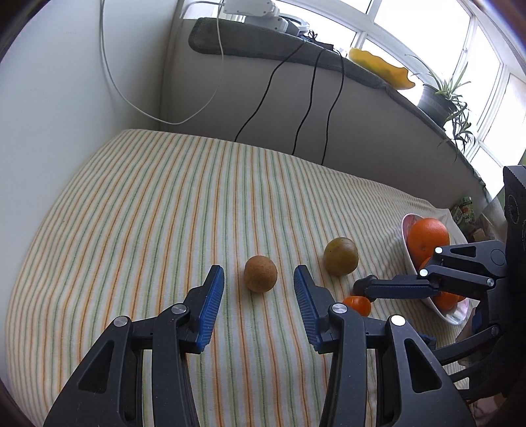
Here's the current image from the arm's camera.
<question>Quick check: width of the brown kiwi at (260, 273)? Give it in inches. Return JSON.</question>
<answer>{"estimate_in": 1.0}</answer>
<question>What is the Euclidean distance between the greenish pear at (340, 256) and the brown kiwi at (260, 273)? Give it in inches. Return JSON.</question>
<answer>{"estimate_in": 2.9}</answer>
